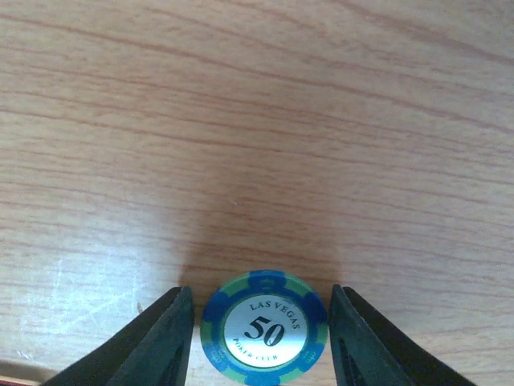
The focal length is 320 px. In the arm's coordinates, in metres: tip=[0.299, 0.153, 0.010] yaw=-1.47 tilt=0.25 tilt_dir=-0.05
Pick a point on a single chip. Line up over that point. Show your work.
Single chip: pixel (264, 330)
Where the gripper would land: (260, 304)
Error right in the image ≈ 0.001 m
Error up in the image ≈ -0.007 m
Image right, in the arm's axes = (cos(yaw), sin(yaw)) = (cos(-1.47), sin(-1.47)) = (0.101, -0.995)
Image up, in the arm's axes = (-sin(yaw), cos(yaw)) = (0.995, 0.101)
Move = error right · image right + error up · image up = 0.001 · (0.101, -0.995) + (-0.007) · (0.995, 0.101) = (-0.007, -0.002) m
Goal = tip + move = (0.299, 0.153) + (-0.007, -0.002) = (0.292, 0.151) m
Length of the move = √((-0.007)² + (-0.002)²) = 0.007 m
Lined up to begin with (within 0.02 m)? 0.007 < 0.02, so yes
